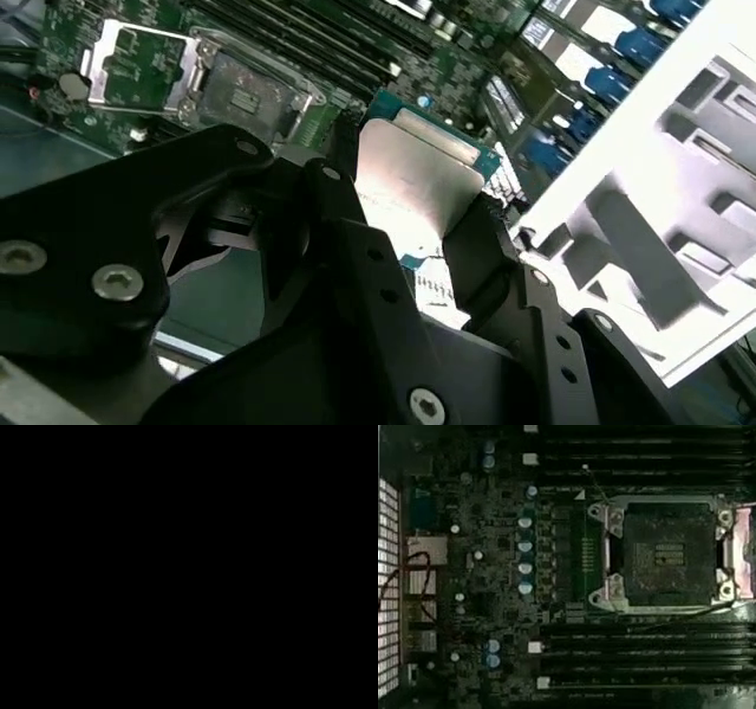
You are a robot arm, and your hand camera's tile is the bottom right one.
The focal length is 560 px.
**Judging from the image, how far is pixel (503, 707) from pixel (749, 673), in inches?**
6.1 inches.

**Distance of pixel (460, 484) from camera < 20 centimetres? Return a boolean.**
False

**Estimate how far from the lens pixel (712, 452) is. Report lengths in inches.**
14.3 inches.

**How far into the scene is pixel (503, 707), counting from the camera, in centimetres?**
34.7 centimetres.

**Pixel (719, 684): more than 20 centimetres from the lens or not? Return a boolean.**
True

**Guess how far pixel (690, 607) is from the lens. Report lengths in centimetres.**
35.7 centimetres.

